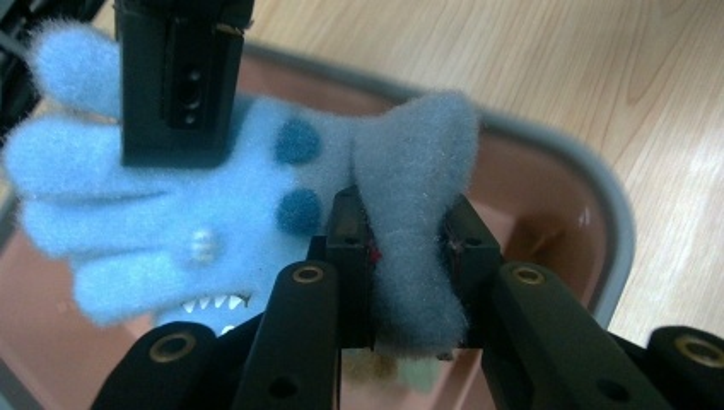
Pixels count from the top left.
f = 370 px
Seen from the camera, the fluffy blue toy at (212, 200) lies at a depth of 10 cm.
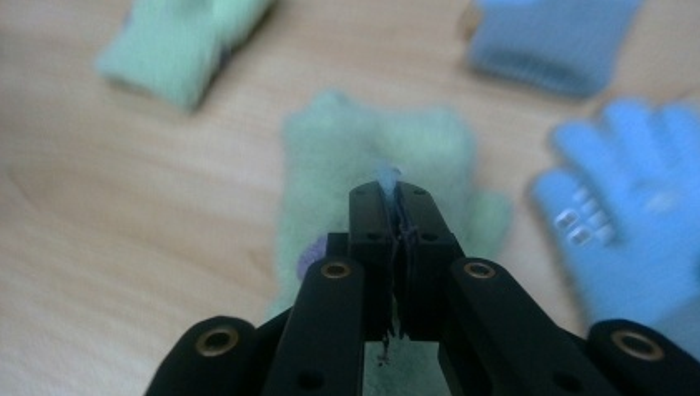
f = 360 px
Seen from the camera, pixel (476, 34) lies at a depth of 16 cm.
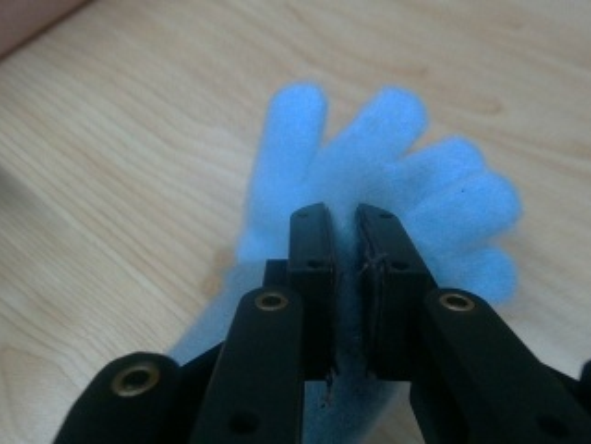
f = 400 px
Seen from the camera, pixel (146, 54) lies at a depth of 23 cm.
